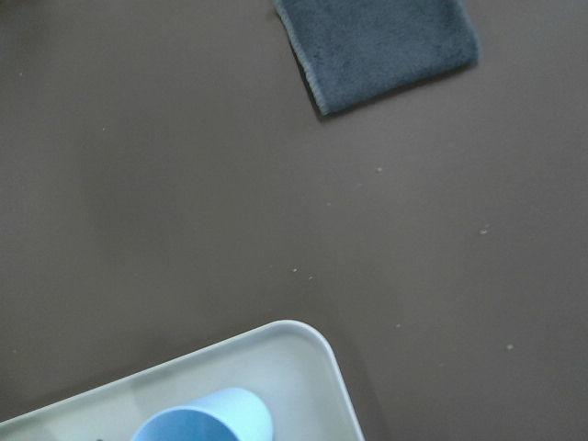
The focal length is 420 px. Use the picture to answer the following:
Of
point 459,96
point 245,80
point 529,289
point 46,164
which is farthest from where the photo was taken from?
point 46,164

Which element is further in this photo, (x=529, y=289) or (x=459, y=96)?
(x=459, y=96)

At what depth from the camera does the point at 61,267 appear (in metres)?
0.348

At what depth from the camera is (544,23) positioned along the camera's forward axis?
30.5 centimetres

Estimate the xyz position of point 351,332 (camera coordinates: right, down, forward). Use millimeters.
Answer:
(40, 80, 301)

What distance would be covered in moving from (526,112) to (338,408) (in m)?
0.246

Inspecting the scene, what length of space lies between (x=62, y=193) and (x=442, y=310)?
31.6cm

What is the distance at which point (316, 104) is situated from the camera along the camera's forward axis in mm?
327

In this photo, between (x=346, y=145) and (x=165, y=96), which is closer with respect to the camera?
(x=346, y=145)

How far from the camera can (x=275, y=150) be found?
329 mm

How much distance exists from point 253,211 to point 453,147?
15.4cm

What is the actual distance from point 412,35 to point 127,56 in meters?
0.235

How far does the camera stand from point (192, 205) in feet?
1.100

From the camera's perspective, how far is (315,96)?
31.3 centimetres

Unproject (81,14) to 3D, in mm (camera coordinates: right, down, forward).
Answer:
(-191, -183, 378)

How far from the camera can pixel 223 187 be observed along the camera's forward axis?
332 mm

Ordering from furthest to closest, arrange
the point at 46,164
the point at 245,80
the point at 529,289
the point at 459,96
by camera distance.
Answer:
the point at 46,164 → the point at 245,80 → the point at 459,96 → the point at 529,289

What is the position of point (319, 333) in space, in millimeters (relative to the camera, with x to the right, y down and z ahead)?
(17, 82, 304)

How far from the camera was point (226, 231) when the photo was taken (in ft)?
1.074

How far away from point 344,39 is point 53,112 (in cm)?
25.6

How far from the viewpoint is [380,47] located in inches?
12.33

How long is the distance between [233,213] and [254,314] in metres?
0.078

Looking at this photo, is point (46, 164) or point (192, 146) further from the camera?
point (46, 164)
